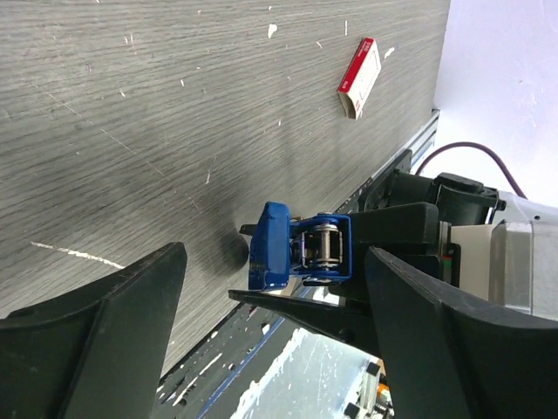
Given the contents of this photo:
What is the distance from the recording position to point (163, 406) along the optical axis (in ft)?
0.754

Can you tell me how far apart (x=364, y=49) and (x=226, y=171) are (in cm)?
20.5

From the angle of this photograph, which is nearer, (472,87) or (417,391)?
(417,391)

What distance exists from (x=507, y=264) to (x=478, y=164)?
67.5 centimetres

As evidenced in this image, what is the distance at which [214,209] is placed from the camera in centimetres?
22.2

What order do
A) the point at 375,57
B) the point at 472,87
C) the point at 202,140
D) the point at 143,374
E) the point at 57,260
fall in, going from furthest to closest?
the point at 472,87 > the point at 375,57 > the point at 202,140 > the point at 57,260 > the point at 143,374

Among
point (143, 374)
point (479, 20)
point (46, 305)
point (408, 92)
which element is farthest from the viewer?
point (479, 20)

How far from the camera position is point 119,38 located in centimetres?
14.5

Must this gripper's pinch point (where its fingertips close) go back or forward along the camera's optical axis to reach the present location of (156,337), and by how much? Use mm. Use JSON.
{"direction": "back", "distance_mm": 36}

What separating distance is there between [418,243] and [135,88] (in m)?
0.162

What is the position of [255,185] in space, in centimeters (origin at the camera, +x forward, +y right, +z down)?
(25.2, -1.8, -1.9)

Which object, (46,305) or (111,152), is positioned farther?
(111,152)

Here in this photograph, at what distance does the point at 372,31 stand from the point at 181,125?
0.263 m

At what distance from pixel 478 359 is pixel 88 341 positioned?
0.079 metres

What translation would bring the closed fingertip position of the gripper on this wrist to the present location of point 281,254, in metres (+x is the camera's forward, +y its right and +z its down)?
(0.023, 0.003, 0.005)

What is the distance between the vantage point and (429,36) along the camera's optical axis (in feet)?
1.712

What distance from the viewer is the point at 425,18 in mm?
482

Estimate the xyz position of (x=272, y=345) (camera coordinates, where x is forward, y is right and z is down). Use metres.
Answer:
(0.338, -0.007, 0.133)

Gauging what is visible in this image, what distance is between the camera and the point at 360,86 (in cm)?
33.3

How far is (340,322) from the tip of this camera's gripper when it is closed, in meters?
0.079

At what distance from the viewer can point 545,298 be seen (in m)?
0.132

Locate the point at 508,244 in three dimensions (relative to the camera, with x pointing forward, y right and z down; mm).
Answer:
(144, 97, 14)

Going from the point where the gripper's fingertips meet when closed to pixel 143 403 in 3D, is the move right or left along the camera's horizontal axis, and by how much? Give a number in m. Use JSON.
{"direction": "left", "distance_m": 0.039}

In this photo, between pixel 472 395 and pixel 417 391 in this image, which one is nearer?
pixel 472 395

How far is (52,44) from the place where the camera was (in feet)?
0.411

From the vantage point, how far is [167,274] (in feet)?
0.407

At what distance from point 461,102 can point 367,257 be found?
676 millimetres
